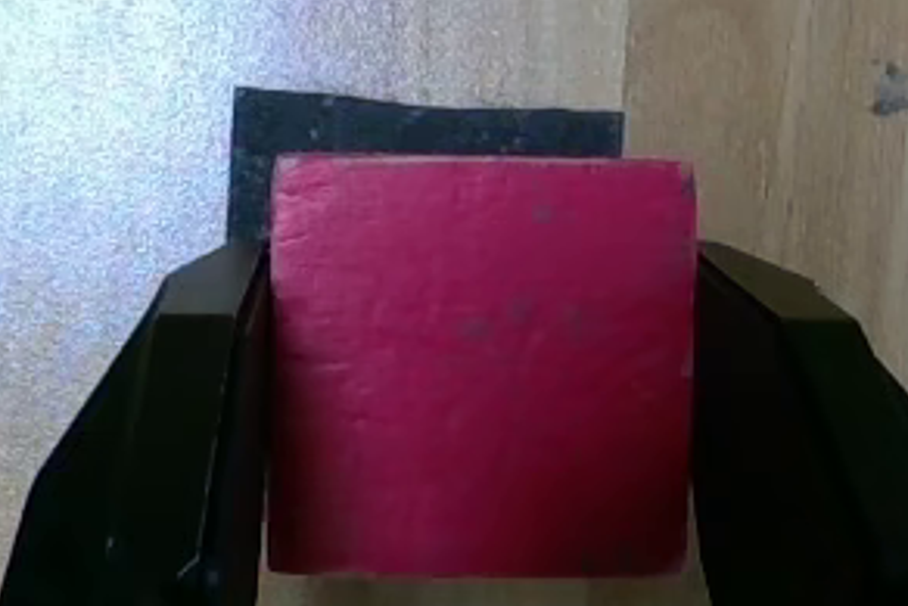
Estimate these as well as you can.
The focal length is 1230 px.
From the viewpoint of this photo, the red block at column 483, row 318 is 11.9 cm away.
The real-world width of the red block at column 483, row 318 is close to 4.0 cm.
